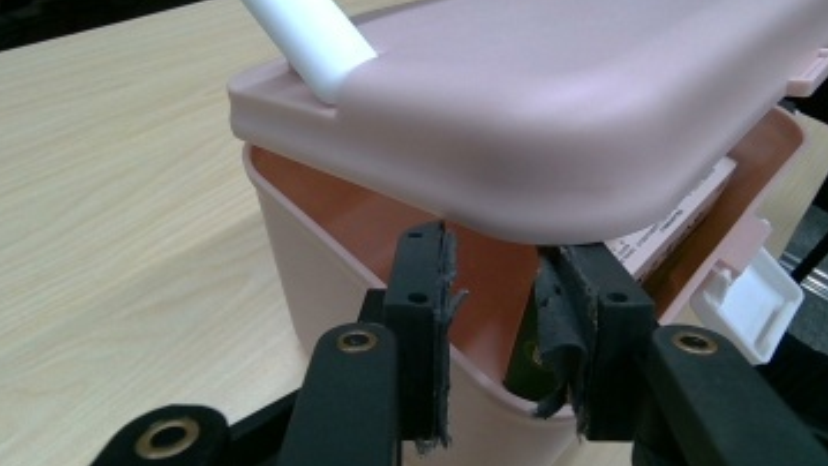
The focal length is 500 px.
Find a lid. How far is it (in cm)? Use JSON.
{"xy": [559, 91], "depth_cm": 9.1}
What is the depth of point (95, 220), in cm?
31.9
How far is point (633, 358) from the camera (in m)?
0.076
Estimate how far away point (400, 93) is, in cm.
10.7
